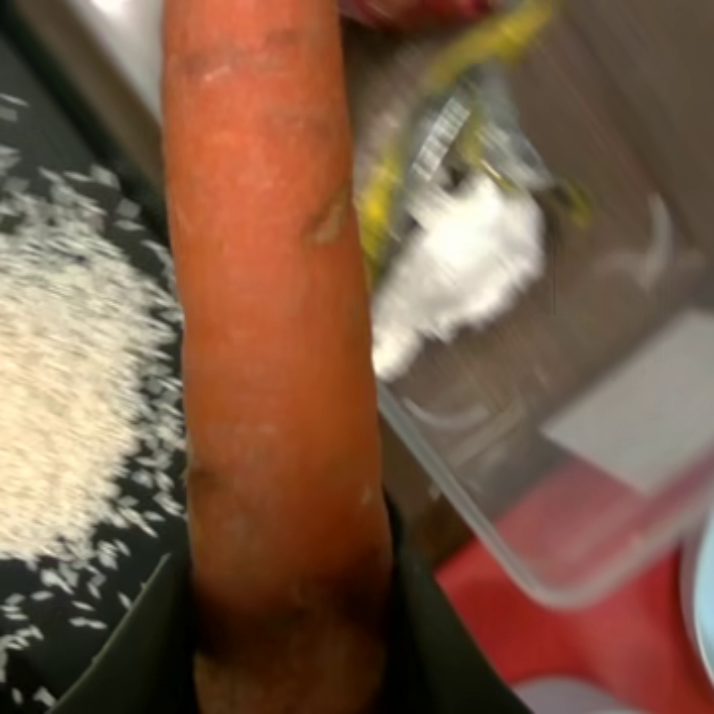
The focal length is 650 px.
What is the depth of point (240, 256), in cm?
7.4
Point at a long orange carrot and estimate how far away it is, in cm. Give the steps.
Pixel: (290, 528)
Opposite edges: (185, 361), (369, 349)
Size in the image = √((369 − 185)² + (361 − 349)²) = 184 px
Real size ≈ 2.2 cm
Distance = focal length × real size / size in the image = 650 × 2.2 / 184 = 7.8 cm
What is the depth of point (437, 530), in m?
0.285
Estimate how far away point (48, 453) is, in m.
0.253
